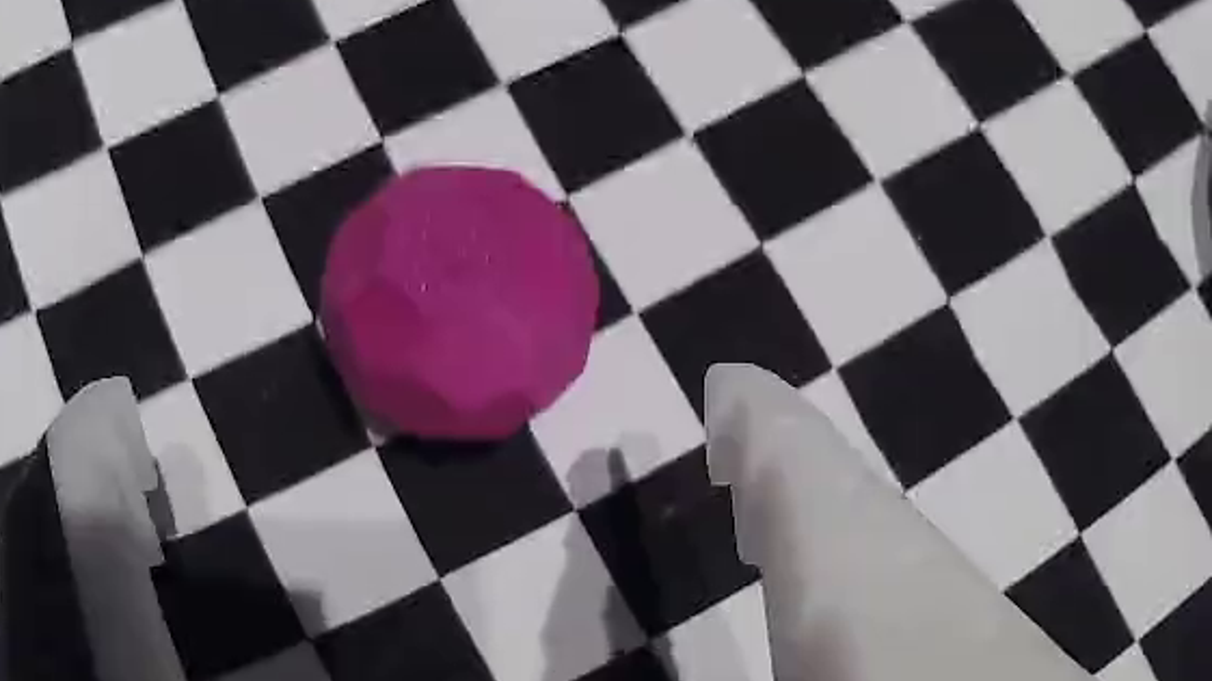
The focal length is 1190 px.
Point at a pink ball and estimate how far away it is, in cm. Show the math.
Location: (461, 279)
Edges: (323, 291), (594, 315)
Size in the image = √((594 − 323)² + (315 − 291)²) = 272 px
True size ≈ 3.2 cm
Depth = focal length × true size ÷ size in the image = 1190 × 3.2 ÷ 272 = 14.0 cm
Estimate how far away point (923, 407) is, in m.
0.158
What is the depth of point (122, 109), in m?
0.172
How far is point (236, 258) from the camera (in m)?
0.164
